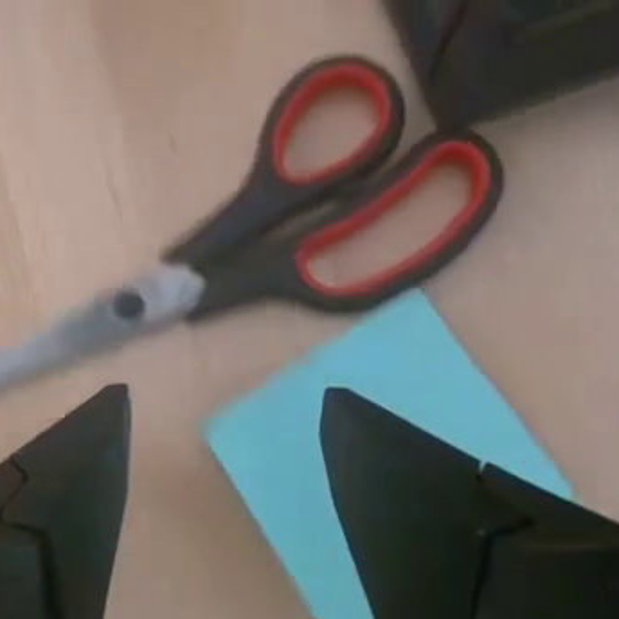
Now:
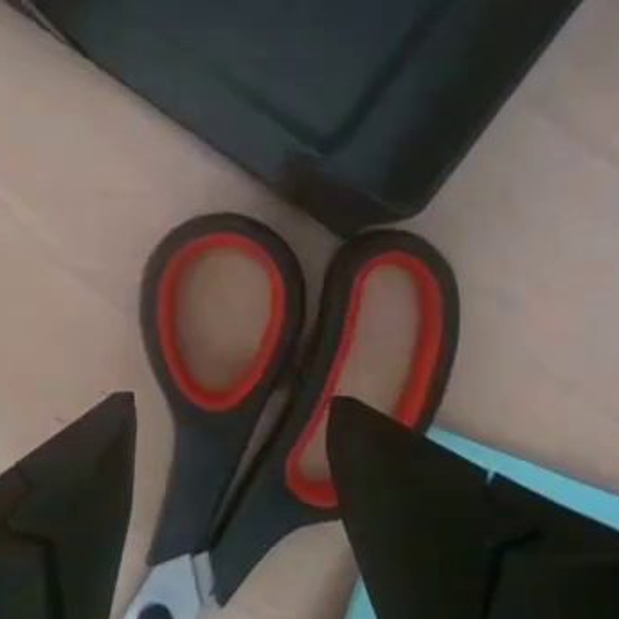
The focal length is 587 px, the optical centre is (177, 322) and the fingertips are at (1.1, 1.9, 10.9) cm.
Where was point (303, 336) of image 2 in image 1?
[371, 174]
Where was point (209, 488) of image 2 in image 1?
[245, 223]
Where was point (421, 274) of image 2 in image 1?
[479, 176]
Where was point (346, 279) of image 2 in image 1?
[422, 151]
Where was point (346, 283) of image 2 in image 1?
[420, 153]
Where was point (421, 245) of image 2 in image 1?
[489, 154]
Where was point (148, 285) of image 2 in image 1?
[296, 80]
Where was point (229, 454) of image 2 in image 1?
[271, 212]
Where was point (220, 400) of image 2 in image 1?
[291, 174]
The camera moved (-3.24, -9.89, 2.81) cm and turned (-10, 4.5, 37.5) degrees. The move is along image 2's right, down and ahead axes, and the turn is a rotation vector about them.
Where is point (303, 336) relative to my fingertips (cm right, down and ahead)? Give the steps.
Match in image 1: (371, 174)
Lens distortion: small
With the camera's turn undone = (371, 174) rotated by (10, -4.5, -37.5) degrees = (166, -12)
Parallax in y = -12 - 336 = -348 px
Pixels from centre = -12 - 322 = -334 px
Depth = (focal length · move down - pixels from centre · move ahead) / parallax = (587 · (-9.89) - (-334) · 2.81) / (-348) = (-5805.43 - (-938.54)) / (-348) = -4866.89 / (-348) = 14.0 cm
Right of the camera = (x - centre x) · depth / focal length = (303 - 177) · 14.0 / 587 = 3.0 cm
Down from the camera = (y - centre y) · depth / focal length = (336 - 322) · 14.0 / 587 = 0.3 cm
Offset = (right, down, depth) - fingertips = (3.0, 0.3, 14.0) - (1.1, 1.9, 10.9) = (1.9, -1.6, 3.1) cm
If I closed now, would that point be between the fingertips? no
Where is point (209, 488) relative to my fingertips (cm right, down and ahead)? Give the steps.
Match in image 1: (245, 223)
Lens distortion: small
With the camera's turn undone = (245, 223) rotated by (10, -4.5, -37.5) degrees = (93, 113)
Parallax in y = 113 - 488 = -375 px
Pixels from centre = 113 - 322 = -209 px
Depth = (focal length · move down - pixels from centre · move ahead) / parallax = (587 · (-9.89) - (-209) · 2.81) / (-375) = (-5805.43 - (-587.29)) / (-375) = -5218.14 / (-375) = 13.9 cm
Right of the camera = (x - centre x) · depth / focal length = (209 - 177) · 13.9 / 587 = 0.8 cm
Down from the camera = (y - centre y) · depth / focal length = (488 - 322) · 13.9 / 587 = 3.9 cm
Offset = (right, down, depth) - fingertips = (0.8, 3.9, 13.9) - (1.1, 1.9, 10.9) = (-0.3, 2.0, 3.0) cm
If I closed now, would that point be between the fingertips? no
